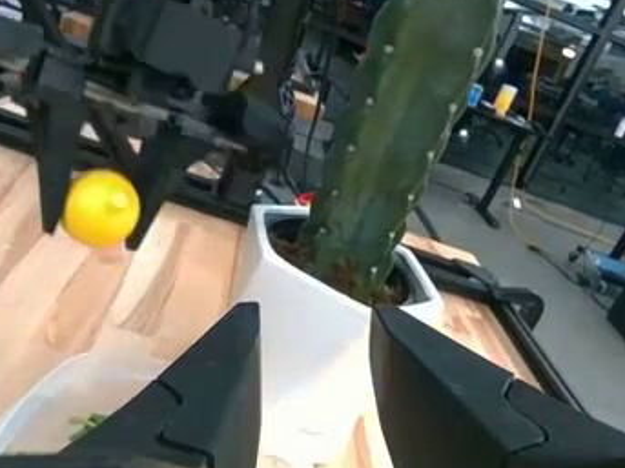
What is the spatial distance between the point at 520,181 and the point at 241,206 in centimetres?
483.4

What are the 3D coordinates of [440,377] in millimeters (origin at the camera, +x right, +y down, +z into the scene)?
(16, 19, 78)

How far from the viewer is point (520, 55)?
4.862 m

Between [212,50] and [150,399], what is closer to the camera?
[150,399]

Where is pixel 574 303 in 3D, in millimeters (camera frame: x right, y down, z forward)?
(1602, 424, 3740)

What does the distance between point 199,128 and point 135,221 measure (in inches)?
2.50

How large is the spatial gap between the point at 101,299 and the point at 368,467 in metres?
0.254

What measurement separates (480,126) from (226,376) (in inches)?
206.75

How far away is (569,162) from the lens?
5101mm

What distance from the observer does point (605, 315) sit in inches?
147.64

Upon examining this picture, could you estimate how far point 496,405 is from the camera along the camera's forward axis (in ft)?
0.234

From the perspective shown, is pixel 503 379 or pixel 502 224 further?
pixel 502 224

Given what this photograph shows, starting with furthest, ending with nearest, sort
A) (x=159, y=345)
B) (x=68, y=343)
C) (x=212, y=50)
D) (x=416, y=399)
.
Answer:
(x=159, y=345)
(x=68, y=343)
(x=212, y=50)
(x=416, y=399)

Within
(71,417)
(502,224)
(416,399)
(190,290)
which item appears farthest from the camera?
(502,224)

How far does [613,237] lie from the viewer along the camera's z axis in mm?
5059

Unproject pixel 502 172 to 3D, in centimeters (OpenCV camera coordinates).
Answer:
(152.7, -50.3, 491.1)

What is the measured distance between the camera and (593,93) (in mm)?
4942

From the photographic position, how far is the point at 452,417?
0.074 meters

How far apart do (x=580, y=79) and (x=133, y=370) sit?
523.5cm

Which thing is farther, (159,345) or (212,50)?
(159,345)

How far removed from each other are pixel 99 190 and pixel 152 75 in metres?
0.065

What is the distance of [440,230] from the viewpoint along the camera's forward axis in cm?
407.1

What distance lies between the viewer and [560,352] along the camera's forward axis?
2.998 m
